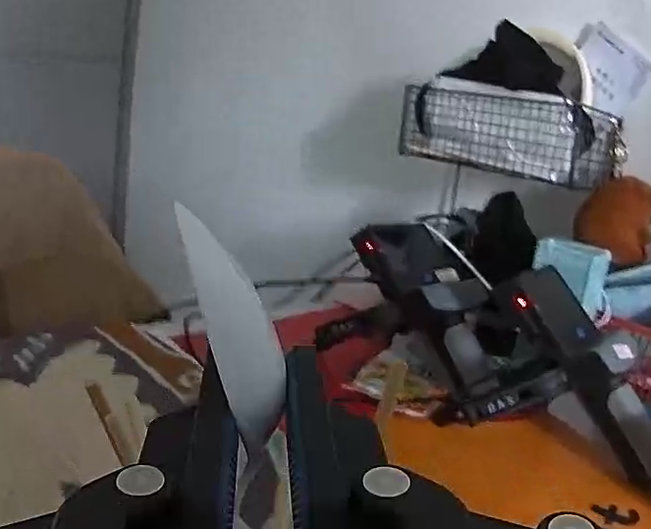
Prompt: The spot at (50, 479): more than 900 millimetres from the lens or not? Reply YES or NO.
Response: NO

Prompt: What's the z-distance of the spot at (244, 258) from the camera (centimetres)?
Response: 133.4 centimetres

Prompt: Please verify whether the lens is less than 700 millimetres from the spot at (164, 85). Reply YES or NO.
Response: NO

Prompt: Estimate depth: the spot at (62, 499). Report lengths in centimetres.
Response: 33.7 centimetres

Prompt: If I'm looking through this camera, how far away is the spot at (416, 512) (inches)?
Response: 3.1 inches

